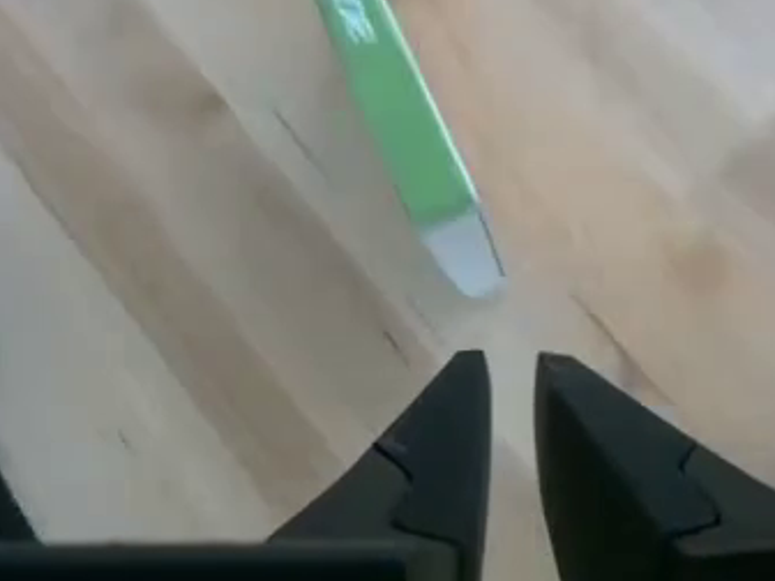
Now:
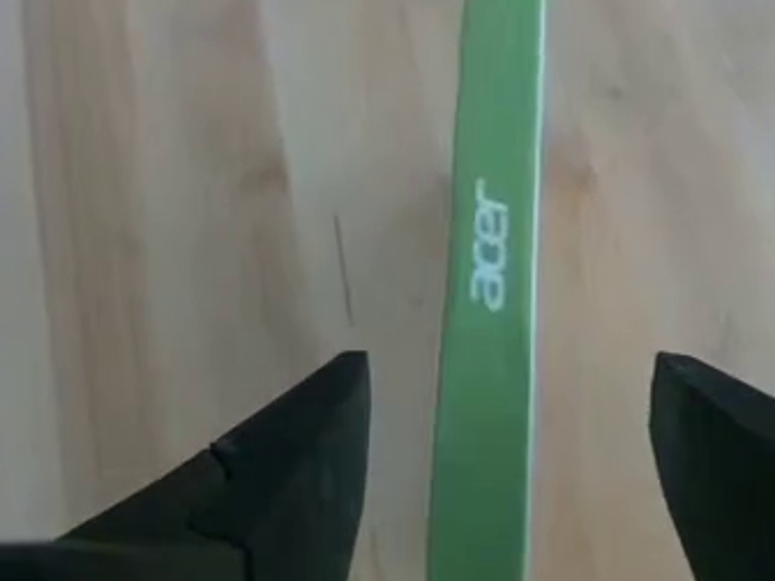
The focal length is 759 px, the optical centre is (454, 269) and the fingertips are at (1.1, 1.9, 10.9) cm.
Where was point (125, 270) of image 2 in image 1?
[143, 226]
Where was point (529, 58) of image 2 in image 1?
out of view
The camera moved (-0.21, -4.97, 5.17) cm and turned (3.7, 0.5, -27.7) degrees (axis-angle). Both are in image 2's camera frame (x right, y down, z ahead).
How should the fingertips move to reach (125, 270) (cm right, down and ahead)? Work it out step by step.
In image 1: (143, 226)
Lens distortion: small
Without the rotation = (143, 226) rotated by (-3.7, -0.5, 27.7) degrees = (182, 133)
Disparity in y = 133 - 270 = -137 px
Pixels from centre = 133 - 269 = -136 px
Depth = (focal length * move down - pixels from centre * move ahead) / disparity = (759 * (-4.97) - (-136) * 5.17) / (-137) = (-3772.23 - (-703.12)) / (-137) = -3069.11 / (-137) = 22.4 cm
Right of the camera = (x - centre x) * depth / focal length = (125 - 454) * 22.4 / 759 = -9.7 cm
Down from the camera = (y - centre y) * depth / focal length = (270 - 269) * 22.4 / 759 = 0.0 cm
From the fingertips = (right, down, depth) - fingertips = (-9.7, 0.0, 22.4) - (1.1, 1.9, 10.9) = (-10.8, -1.9, 11.5) cm
Is that point where the fingertips would close? no
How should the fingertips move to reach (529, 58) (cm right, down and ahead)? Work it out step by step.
In image 1: out of view, so can't triangulate
Depth by eye: about 14.0 cm
Right of the camera = (x - centre x) * depth / focal length = (529 - 454) * 14.0 / 759 = 1.4 cm
Down from the camera = (y - centre y) * depth / focal length = (58 - 269) * 14.0 / 759 = -3.9 cm
From the fingertips = (right, down, depth) - fingertips = (1.4, -3.9, 14.0) - (1.1, 1.9, 10.9) = (0.3, -5.8, 3.1) cm
Is that point where the fingertips would close? no
